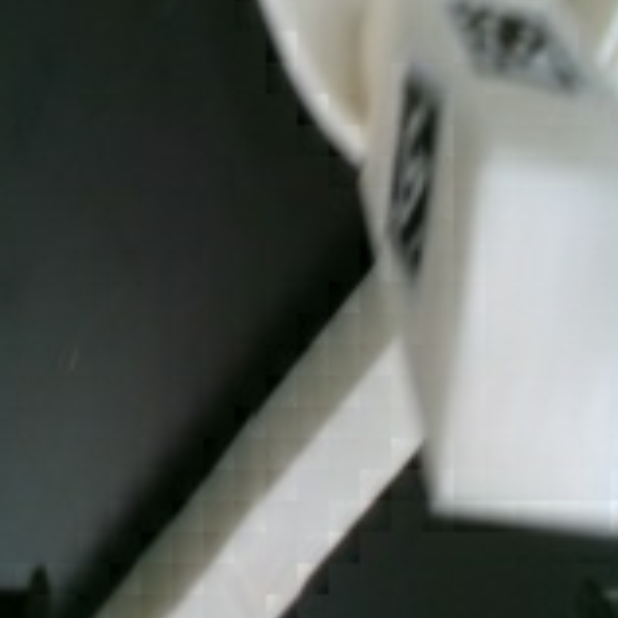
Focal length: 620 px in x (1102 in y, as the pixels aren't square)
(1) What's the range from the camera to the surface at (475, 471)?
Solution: The camera is 97 mm from the surface at (475, 471).
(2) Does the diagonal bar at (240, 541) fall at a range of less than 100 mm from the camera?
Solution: Nope.
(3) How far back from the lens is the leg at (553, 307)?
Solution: Depth: 93 mm.
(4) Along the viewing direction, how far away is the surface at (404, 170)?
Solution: Its depth is about 117 mm.
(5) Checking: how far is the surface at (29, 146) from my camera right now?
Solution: I'd estimate 170 mm.
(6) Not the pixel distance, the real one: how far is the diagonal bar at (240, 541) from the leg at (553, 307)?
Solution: The distance is about 102 mm.
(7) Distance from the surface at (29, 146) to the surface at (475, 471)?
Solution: Somewhere around 134 mm.
